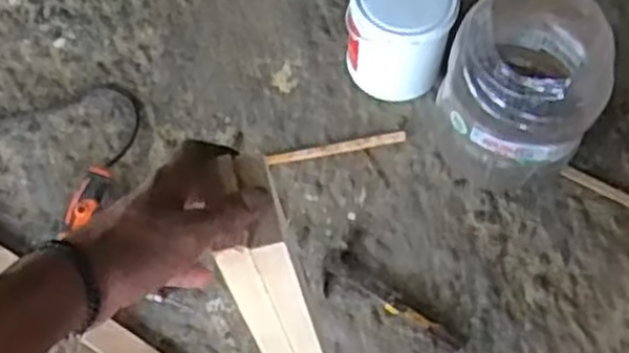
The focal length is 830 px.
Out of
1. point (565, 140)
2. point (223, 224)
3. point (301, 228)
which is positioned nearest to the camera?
point (223, 224)

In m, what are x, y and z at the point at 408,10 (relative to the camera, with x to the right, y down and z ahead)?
(0.158, -0.277, 1.388)

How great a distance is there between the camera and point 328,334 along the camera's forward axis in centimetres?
131.4

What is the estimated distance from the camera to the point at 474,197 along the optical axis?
56.07 inches

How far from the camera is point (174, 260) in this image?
17.37 inches

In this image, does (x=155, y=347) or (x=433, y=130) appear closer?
(x=155, y=347)

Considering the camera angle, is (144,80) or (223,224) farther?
(144,80)

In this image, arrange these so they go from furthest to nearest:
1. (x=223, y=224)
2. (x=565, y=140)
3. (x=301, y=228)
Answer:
(x=301, y=228) → (x=565, y=140) → (x=223, y=224)

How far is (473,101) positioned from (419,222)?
25.3 cm

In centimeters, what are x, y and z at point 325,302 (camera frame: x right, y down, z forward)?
(1.8, 20.6, 134.3)

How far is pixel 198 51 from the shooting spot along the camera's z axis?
1549mm

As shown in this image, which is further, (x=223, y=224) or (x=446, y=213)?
(x=446, y=213)

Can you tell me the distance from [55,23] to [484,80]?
835mm

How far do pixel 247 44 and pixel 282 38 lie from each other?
65mm

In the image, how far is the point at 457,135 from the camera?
4.441 ft

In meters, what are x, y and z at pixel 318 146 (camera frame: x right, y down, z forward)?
(0.007, -0.053, 1.464)

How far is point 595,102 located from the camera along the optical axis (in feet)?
4.073

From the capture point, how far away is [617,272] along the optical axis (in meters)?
1.359

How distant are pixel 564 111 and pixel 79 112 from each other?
830 mm

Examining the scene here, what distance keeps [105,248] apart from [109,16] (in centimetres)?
123.4

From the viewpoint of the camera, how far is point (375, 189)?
143.6 cm

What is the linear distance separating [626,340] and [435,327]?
0.314 m

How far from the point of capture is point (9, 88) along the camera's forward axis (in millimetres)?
1520
